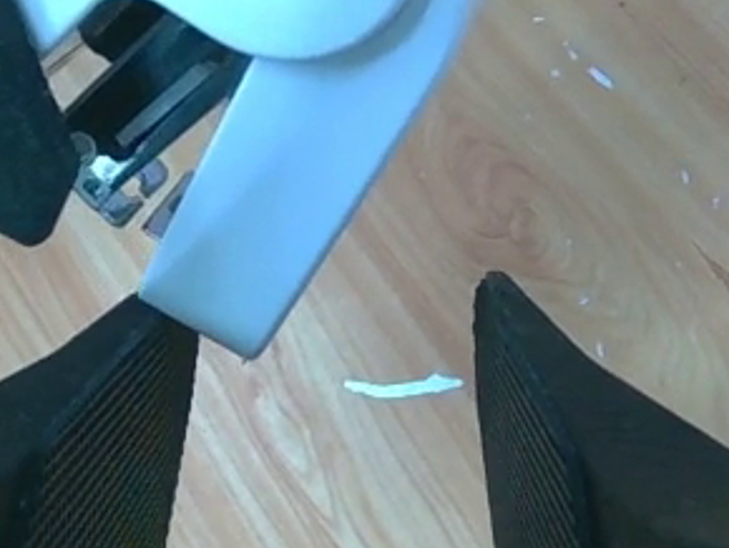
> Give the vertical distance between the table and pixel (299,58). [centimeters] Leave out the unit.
22.8
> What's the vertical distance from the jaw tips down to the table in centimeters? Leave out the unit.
16.6
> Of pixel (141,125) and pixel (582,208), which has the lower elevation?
pixel (582,208)
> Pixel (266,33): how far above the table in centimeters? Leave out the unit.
22.9
